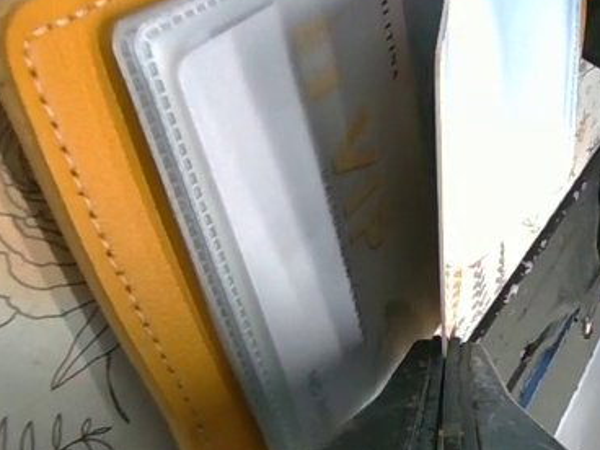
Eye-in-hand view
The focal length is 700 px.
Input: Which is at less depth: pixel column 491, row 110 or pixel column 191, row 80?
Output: pixel column 191, row 80
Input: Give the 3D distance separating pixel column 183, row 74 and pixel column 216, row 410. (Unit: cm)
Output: 5.0
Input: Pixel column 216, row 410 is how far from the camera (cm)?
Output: 11.0
